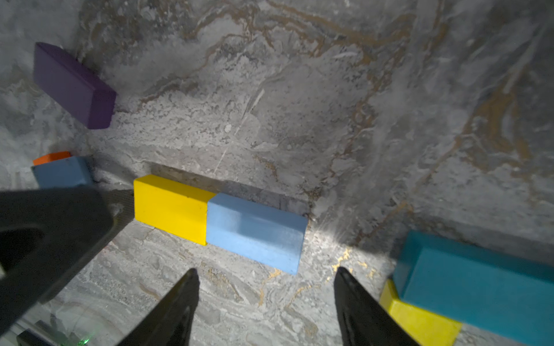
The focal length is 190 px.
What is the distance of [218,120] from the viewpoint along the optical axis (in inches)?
4.72

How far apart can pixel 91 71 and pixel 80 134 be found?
1.98 inches

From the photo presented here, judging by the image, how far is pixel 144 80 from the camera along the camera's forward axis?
0.130 metres

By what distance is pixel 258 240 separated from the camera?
109mm

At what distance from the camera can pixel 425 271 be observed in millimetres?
87

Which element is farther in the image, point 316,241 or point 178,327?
point 316,241

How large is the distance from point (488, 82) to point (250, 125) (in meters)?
0.108

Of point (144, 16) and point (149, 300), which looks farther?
point (149, 300)

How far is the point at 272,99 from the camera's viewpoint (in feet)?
0.354

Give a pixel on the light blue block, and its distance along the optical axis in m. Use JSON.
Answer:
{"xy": [254, 233], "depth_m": 0.109}

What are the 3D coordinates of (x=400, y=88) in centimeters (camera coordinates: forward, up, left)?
(9.0, 3.5, -6.1)

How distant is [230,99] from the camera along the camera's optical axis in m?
0.115

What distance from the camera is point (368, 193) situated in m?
0.102

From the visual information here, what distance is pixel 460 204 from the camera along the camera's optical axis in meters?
0.091

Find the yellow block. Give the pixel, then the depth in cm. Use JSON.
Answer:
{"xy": [171, 206], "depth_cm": 12.5}

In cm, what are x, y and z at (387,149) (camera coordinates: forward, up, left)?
(9.6, 1.0, -5.9)

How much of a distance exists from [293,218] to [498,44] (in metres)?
0.112

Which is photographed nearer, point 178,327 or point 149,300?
point 178,327

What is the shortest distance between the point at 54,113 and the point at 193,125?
5.46 inches
